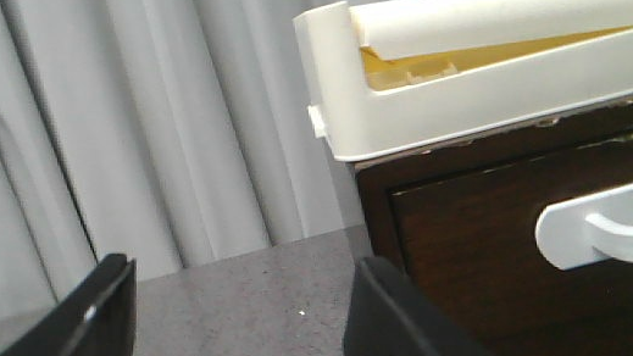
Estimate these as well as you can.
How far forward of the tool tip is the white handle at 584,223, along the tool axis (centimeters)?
Ignoring sideways offset, the white handle at 584,223 is ahead of the fingertips along the tool axis by 12.8 cm.

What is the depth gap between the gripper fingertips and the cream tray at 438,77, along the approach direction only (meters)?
Along the tool axis, the cream tray at 438,77 sits beyond the tool tip by 0.166 m.

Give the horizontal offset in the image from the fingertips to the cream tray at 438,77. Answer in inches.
Taken left-right from the claw, the cream tray at 438,77 is located 3.6 in right.

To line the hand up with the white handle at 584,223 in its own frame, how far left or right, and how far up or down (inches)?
The alignment correction needed for the white handle at 584,223 in the tool frame is 5.8 in right and 2.3 in down.

